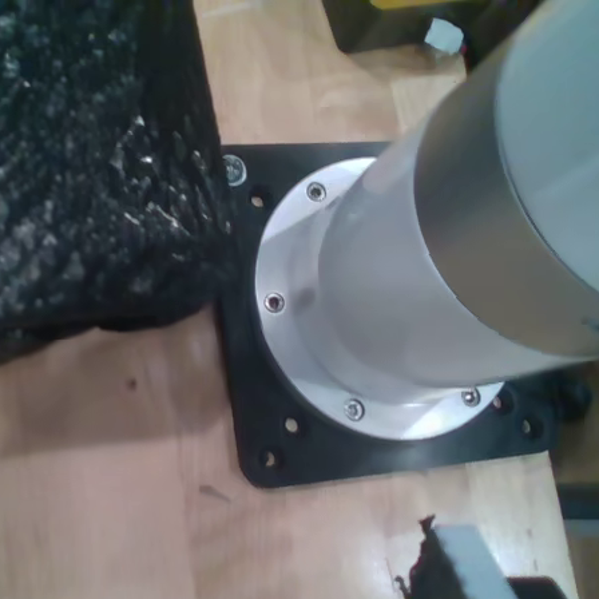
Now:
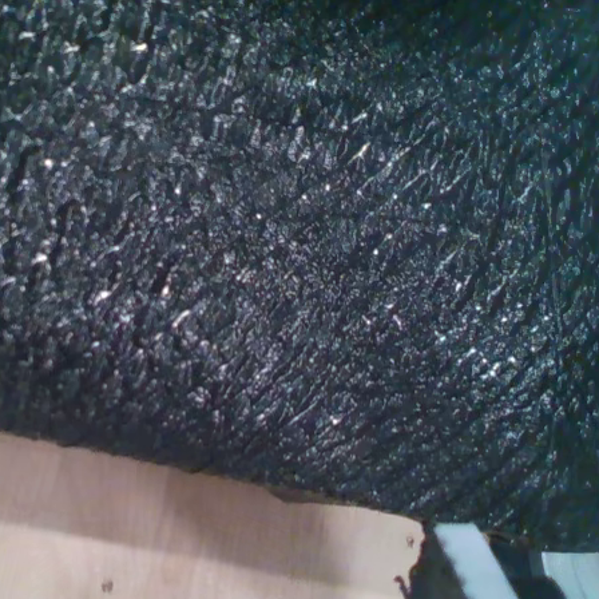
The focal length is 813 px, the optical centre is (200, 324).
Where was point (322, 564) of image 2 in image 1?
[35, 436]
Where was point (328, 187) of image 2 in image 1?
out of view
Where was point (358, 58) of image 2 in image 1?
out of view
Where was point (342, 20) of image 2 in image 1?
out of view
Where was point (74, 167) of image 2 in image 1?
out of view
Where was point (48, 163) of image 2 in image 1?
out of view
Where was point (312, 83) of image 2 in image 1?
out of view
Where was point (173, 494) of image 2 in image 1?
out of view
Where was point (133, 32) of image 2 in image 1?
out of view
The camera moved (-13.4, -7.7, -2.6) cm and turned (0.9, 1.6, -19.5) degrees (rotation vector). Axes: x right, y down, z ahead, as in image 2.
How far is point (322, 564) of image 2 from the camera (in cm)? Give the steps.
Same point in image 1: (35, 436)
Lens distortion: small
Corrected for the turn = (35, 436) rotated by (-0.9, -1.6, 19.5) degrees = (-19, 384)
Shift in x = -19 - 322 = -341 px
Pixels from centre = -19 - 200 = -219 px
Depth = (focal length * move right - pixels from centre * move ahead) / shift = (813 * (-13.4) - (-219) * (-2.6)) / (-341) = (-10894.2 - 569.4) / (-341) = -11463.6 / (-341) = 33.6 cm
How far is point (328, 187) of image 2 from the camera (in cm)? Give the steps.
Same point in image 1: out of view, so can't triangulate
Depth by eye ≈ 24.9 cm
